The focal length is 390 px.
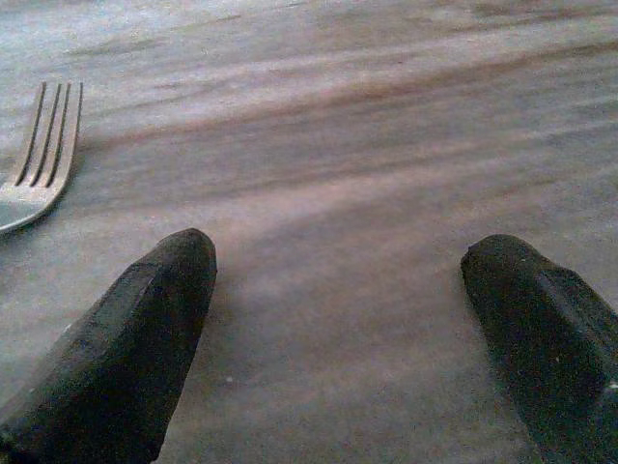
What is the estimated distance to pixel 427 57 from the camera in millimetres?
153

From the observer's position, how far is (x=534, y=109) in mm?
130

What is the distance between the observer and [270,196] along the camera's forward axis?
115 mm

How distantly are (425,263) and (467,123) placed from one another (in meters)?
0.058

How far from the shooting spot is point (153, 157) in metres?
0.129

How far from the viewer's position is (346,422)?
76 millimetres

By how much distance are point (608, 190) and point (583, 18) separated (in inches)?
3.92

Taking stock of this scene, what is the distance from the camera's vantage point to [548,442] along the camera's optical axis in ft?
0.221

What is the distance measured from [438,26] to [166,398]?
0.173 meters

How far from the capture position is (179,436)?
0.075 metres

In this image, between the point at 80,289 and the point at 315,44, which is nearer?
the point at 80,289

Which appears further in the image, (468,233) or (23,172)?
(23,172)

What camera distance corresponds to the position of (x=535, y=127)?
0.125 metres

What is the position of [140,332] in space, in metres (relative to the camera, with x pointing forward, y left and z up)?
(0.062, 0.027, -0.017)

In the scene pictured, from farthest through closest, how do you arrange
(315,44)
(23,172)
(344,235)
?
1. (315,44)
2. (23,172)
3. (344,235)

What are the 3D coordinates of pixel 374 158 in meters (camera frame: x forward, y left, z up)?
(0.121, -0.021, 0.021)

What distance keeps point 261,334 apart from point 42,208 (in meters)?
0.080

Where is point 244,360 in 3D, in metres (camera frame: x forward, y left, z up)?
(0.085, 0.014, -0.030)

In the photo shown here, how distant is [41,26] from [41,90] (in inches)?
2.81

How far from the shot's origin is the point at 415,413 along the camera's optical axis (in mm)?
76

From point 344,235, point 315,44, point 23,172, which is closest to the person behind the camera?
point 344,235

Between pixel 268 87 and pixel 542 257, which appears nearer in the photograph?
pixel 542 257

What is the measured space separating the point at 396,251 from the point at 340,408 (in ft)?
0.134
